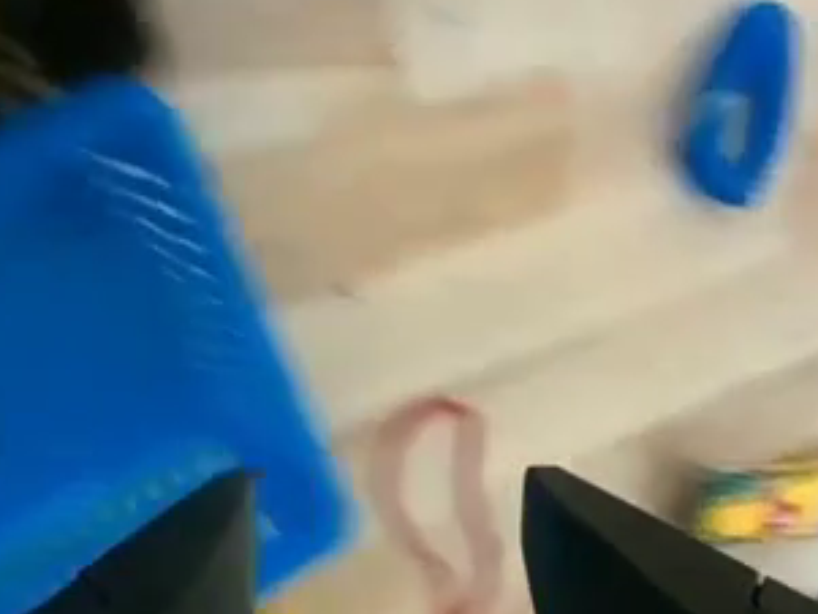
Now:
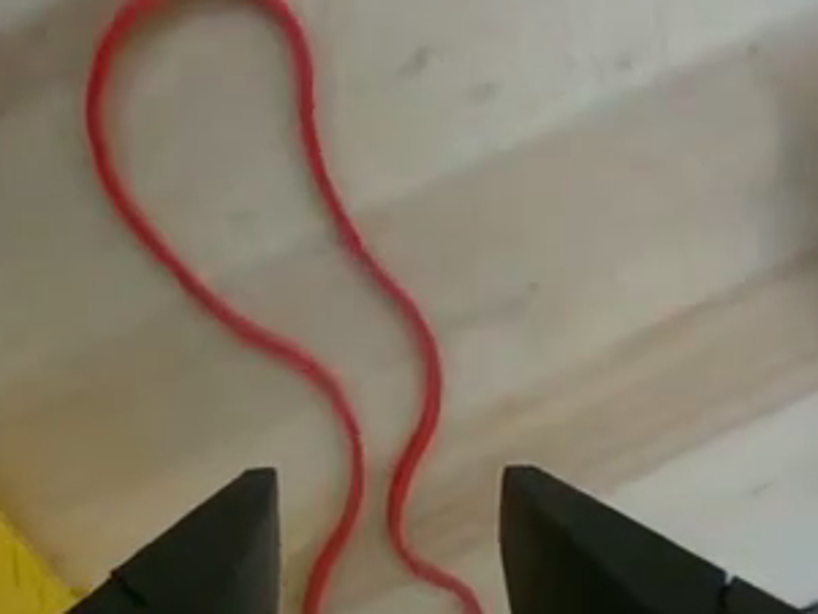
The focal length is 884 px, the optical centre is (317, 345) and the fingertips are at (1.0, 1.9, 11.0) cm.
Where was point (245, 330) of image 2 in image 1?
[417, 550]
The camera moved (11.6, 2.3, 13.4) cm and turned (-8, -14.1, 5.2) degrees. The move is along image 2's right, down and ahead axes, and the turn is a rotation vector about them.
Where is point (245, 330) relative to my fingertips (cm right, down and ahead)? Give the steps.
Same point in image 1: (417, 550)
Lens distortion: small
With the camera's turn undone = (417, 550) rotated by (8, 14.1, -5.2) degrees = (657, 411)
Parallax in x = 657 - 245 = 412 px
Pixels from centre = 657 - 317 = 340 px
Depth = (focal length * move right - pixels from centre * move ahead) / parallax = (884 * 11.6 - 340 * 13.4) / 412 = (10254.4 - 4556) / 412 = 5698.4 / 412 = 13.8 cm
Right of the camera = (x - centre x) * depth / focal length = (245 - 317) * 13.8 / 884 = -1.1 cm
Down from the camera = (y - centre y) * depth / focal length = (330 - 345) * 13.8 / 884 = -0.2 cm
Offset = (right, down, depth) - fingertips = (-1.1, -0.2, 13.8) - (1.0, 1.9, 11.0) = (-2.1, -2.1, 2.8) cm
Between the fingers? no
